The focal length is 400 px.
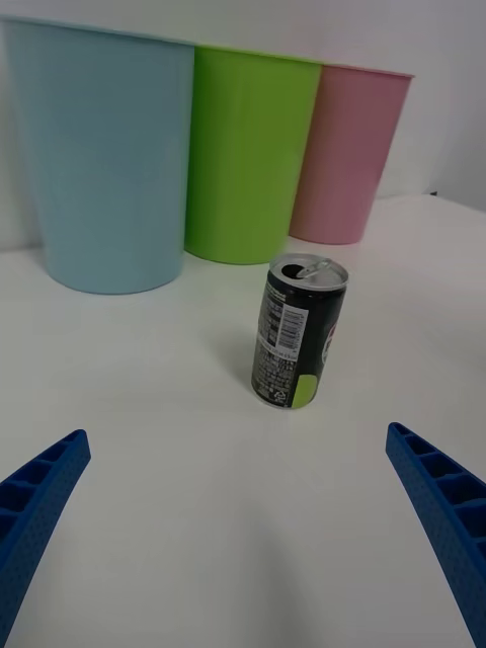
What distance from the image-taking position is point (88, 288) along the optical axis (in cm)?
40.4

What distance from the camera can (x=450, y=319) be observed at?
438 millimetres

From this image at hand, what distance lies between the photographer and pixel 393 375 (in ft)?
1.127

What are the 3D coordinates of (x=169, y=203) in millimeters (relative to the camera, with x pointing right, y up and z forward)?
(-71, 122, 394)

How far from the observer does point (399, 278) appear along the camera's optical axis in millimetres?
521

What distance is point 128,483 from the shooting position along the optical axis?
23.1 cm

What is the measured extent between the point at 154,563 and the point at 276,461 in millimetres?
94

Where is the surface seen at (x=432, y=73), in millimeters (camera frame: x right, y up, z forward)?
(355, 469, 731)

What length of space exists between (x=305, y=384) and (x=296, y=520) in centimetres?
9.4

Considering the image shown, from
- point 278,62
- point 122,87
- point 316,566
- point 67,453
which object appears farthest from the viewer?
point 278,62

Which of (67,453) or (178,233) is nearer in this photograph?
(67,453)

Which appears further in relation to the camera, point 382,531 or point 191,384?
point 191,384

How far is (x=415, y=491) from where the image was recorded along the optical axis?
12.2 centimetres

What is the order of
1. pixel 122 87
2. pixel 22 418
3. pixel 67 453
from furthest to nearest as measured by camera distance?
pixel 122 87, pixel 22 418, pixel 67 453

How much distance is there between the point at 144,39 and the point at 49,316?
0.243m

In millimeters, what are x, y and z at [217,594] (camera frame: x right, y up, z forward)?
(-11, -126, 185)

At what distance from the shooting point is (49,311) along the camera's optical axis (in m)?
0.374

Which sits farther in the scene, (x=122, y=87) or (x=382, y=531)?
(x=122, y=87)

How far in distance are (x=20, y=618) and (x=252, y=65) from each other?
0.442 metres

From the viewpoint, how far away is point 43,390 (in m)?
0.290

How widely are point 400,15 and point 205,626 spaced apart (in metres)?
0.810

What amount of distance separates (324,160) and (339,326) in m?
0.252

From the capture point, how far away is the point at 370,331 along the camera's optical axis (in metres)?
0.403
